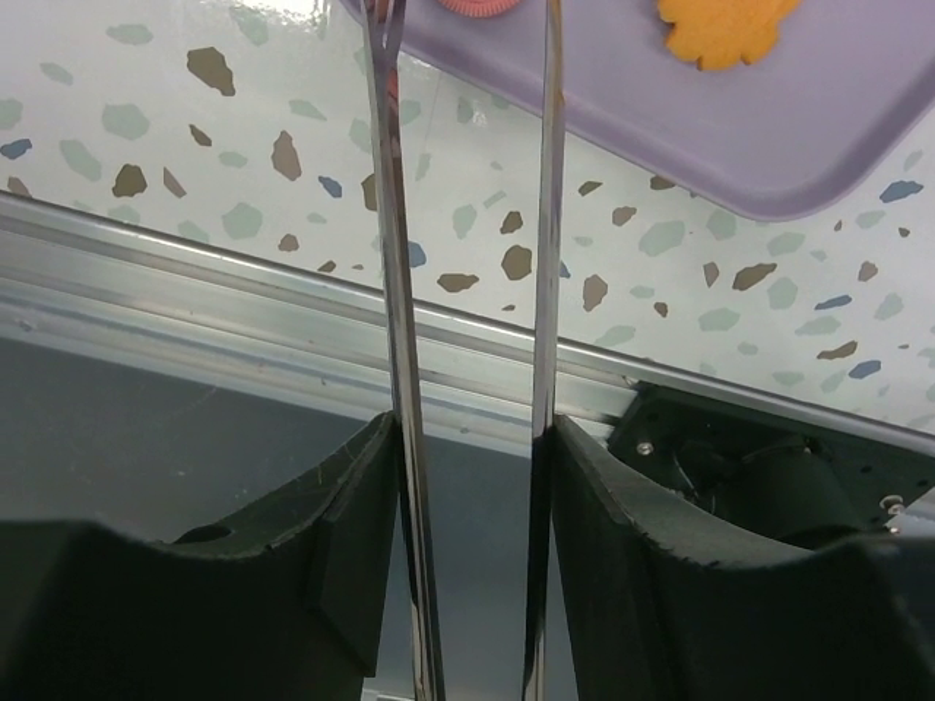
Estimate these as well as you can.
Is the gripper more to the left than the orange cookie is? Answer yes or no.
yes
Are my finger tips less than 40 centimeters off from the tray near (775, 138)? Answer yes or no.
yes
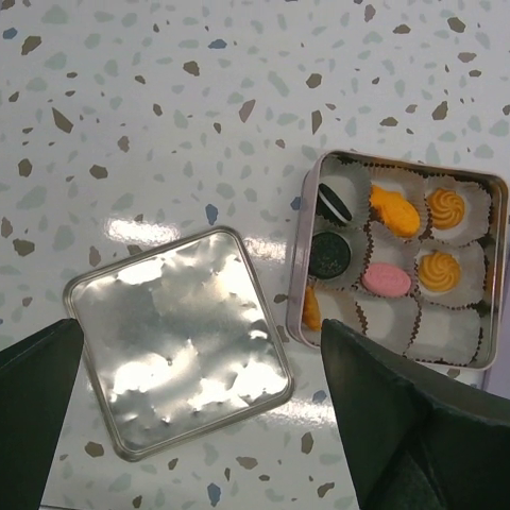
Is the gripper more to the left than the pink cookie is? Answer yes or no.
yes
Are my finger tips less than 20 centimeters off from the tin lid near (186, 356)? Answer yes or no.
no
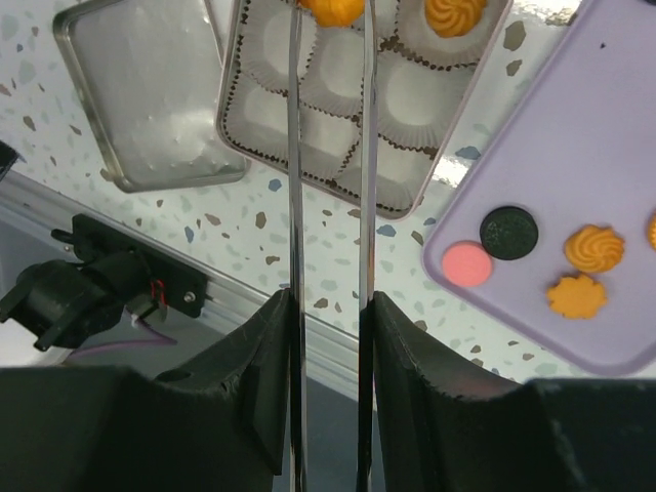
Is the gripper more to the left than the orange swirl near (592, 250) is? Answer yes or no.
yes
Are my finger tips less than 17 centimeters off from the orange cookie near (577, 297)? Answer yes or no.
no
